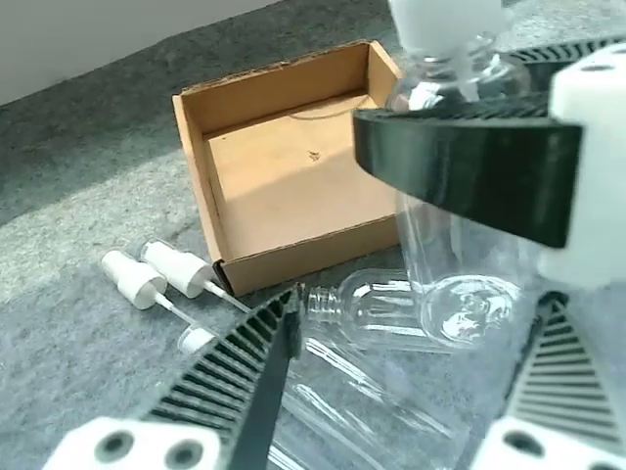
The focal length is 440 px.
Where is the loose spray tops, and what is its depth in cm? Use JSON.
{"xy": [132, 279], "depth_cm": 25.5}
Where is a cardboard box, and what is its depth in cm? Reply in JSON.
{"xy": [279, 80], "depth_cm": 33.2}
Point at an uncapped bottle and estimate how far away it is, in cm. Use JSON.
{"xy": [377, 308], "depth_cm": 25.3}
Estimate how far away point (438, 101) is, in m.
0.114
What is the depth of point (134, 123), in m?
0.361
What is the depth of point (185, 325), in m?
0.257
